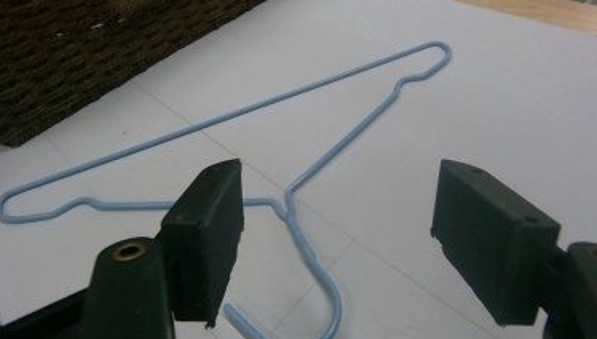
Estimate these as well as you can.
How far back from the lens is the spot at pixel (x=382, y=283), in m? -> 0.191
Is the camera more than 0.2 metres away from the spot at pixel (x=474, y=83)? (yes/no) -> Yes
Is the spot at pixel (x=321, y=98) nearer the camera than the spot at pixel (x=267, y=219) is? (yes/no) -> No
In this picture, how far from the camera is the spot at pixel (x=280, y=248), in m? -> 0.214
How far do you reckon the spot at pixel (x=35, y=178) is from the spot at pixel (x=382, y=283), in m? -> 0.278
